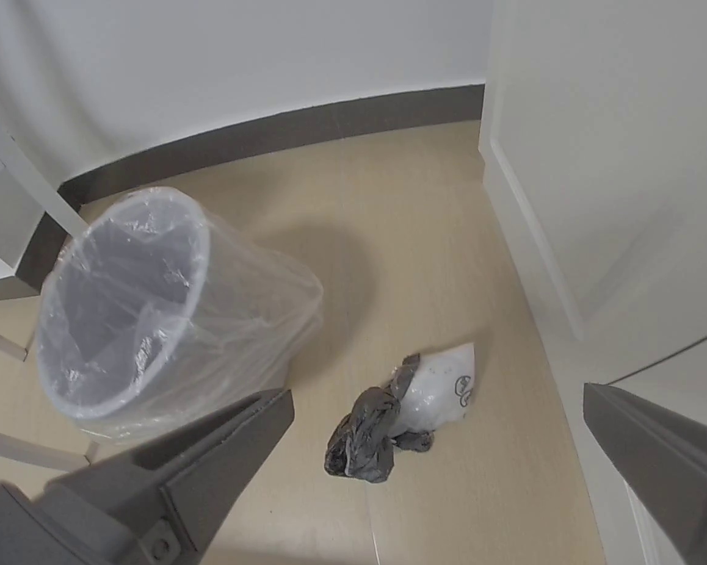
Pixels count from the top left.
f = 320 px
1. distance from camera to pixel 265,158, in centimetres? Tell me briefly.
From the viewpoint of this photo, pixel 265,158 is 69.2 centimetres away.
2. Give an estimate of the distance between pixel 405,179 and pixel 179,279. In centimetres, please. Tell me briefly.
A straight line from pixel 405,179 to pixel 179,279 would be 41.5 centimetres long.
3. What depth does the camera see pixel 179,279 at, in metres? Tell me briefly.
The camera sees pixel 179,279 at a depth of 0.360 metres.
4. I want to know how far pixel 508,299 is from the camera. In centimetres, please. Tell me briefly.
The z-distance from the camera to pixel 508,299 is 42.6 centimetres.
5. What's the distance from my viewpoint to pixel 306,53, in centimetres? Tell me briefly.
The range from the camera to pixel 306,53 is 50.2 centimetres.
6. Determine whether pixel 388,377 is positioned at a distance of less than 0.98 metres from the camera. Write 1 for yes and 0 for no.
1
